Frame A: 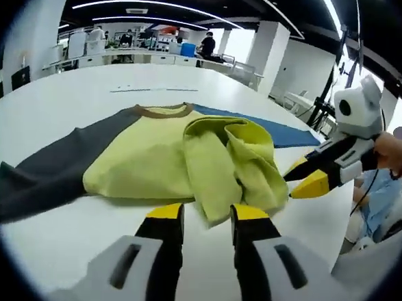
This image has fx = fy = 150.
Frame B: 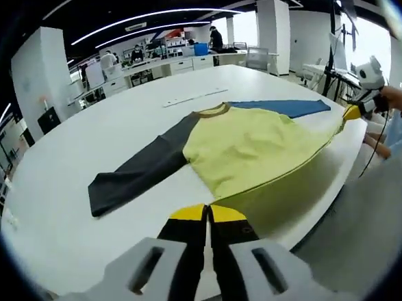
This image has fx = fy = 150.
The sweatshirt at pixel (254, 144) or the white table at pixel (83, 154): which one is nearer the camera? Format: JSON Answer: {"value": "sweatshirt"}
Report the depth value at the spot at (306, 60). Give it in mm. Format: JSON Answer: {"value_mm": 2934}
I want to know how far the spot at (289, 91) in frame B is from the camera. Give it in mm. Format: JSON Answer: {"value_mm": 544}
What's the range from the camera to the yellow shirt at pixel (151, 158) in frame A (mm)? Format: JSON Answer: {"value_mm": 148}
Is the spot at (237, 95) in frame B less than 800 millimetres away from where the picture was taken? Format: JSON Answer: {"value": true}
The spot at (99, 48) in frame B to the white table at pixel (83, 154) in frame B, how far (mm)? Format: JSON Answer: {"value_mm": 6409}
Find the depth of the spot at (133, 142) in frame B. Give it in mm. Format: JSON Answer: {"value_mm": 410}
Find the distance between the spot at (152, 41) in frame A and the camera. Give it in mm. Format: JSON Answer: {"value_mm": 3897}
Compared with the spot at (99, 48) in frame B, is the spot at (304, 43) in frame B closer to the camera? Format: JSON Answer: {"value": true}
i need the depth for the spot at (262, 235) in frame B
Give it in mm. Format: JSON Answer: {"value_mm": 174}
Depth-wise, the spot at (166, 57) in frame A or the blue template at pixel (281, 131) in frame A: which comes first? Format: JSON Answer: {"value": "blue template at pixel (281, 131) in frame A"}
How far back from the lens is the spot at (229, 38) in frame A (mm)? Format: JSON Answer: {"value_mm": 4485}
